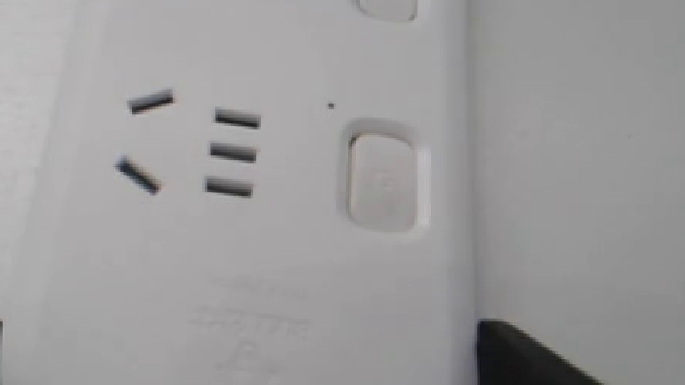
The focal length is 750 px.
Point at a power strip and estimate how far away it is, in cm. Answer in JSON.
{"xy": [241, 316], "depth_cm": 9.6}
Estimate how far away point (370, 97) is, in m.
0.12
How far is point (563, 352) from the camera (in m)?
0.14
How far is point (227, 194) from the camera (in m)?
0.10
